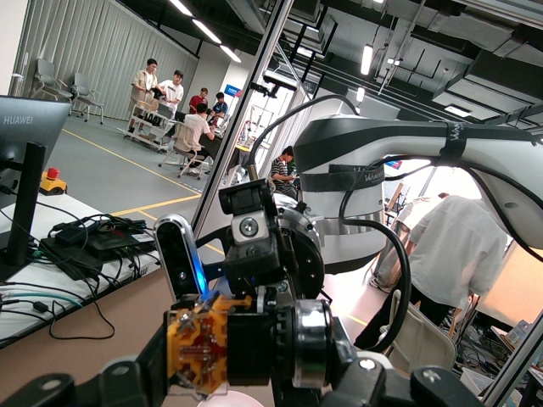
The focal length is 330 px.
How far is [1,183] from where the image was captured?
0.80m

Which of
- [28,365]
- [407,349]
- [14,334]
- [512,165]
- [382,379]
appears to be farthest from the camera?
[407,349]

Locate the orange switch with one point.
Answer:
[53,182]

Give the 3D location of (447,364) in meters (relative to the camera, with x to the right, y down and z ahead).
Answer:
(0.739, 0.670, 1.389)

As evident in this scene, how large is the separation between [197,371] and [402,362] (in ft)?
5.72

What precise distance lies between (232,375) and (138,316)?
2.793 ft

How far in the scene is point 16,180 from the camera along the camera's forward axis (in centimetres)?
85.5

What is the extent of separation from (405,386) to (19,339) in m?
0.82

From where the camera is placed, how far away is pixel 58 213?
1.21m

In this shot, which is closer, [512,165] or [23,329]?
[512,165]

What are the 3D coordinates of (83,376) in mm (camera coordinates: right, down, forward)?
(-376, 334, 643)

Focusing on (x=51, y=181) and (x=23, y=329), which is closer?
(x=23, y=329)

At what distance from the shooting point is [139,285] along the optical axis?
3.303 ft

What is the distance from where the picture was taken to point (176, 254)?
0.724 ft

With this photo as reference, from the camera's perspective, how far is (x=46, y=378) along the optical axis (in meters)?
0.10

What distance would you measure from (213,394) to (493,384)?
1.40m

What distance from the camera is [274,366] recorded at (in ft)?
0.42

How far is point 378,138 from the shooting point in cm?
36.6
